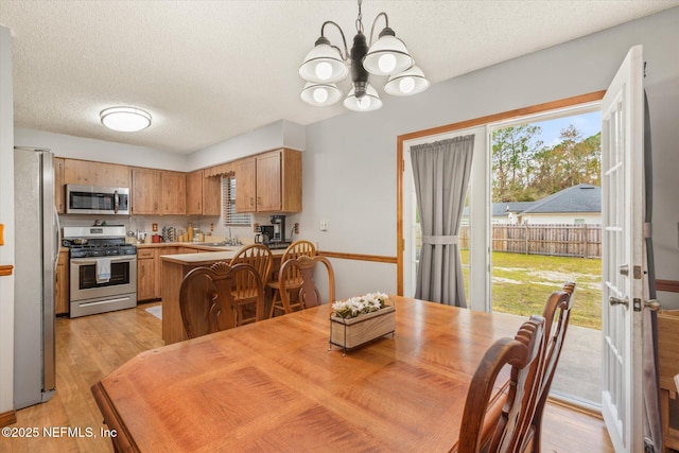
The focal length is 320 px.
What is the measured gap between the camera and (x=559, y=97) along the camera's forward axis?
221 centimetres

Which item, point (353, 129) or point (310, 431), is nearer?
point (310, 431)

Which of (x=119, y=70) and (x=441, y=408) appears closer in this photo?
(x=441, y=408)

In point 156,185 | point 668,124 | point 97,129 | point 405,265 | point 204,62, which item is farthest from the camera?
point 156,185

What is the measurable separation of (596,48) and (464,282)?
6.01ft

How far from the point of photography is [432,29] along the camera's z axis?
2047mm

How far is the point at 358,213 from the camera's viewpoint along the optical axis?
3.49 meters

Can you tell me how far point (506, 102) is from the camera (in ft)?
8.05

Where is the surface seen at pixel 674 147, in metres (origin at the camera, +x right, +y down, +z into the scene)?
(1.86, -0.44, 1.80)

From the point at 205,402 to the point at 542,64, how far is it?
9.20 ft

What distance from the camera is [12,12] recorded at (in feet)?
6.16

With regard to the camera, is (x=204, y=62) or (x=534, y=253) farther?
(x=534, y=253)

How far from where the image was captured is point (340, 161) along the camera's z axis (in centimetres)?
366

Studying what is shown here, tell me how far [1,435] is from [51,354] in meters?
0.54

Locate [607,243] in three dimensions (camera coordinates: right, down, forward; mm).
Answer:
(1615, 102, 1952)

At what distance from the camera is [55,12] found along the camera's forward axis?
6.18 ft

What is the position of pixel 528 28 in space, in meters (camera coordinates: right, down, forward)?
(1.19, -1.24, 2.03)

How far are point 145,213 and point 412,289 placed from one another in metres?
4.46

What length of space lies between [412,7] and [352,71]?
0.73 m

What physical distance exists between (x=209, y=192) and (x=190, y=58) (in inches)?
127

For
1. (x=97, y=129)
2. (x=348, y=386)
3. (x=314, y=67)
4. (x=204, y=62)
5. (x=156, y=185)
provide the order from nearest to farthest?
(x=348, y=386) < (x=314, y=67) < (x=204, y=62) < (x=97, y=129) < (x=156, y=185)

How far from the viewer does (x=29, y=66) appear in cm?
252

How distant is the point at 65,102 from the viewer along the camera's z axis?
3.27m
